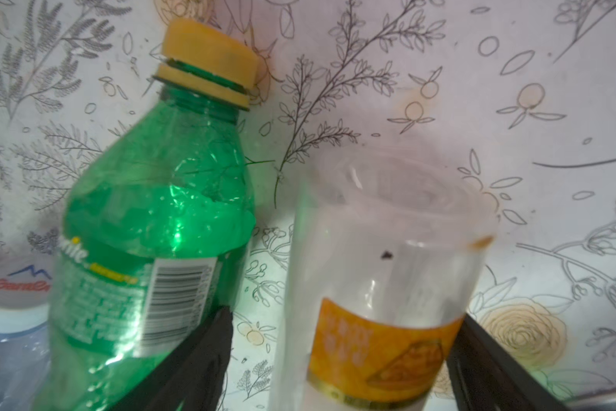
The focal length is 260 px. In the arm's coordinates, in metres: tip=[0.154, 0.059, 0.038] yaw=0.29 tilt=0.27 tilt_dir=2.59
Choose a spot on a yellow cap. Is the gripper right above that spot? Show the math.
Yellow cap: at (195, 45)
Going straight down, the gripper lands at: (353, 267)
Gap right in the image ~ -0.050 m
Gap up in the image ~ 0.090 m
Image right, in the arm's axes = (cos(yaw), sin(yaw)) = (cos(0.29), sin(0.29)) = (0.958, 0.286)
Image up, in the arm's axes = (-sin(yaw), cos(yaw)) = (-0.286, 0.958)
Move = gap right * image right + gap up * image up = -0.050 * (0.958, 0.286) + 0.090 * (-0.286, 0.958) = (-0.074, 0.072) m
New position = tip + move = (0.154, 0.059) + (-0.074, 0.072) = (0.080, 0.131) m
Distance to move = sqrt((-0.074)**2 + 0.072**2) = 0.103 m
Lined up (within 0.02 m)? 0.103 >= 0.02, so no
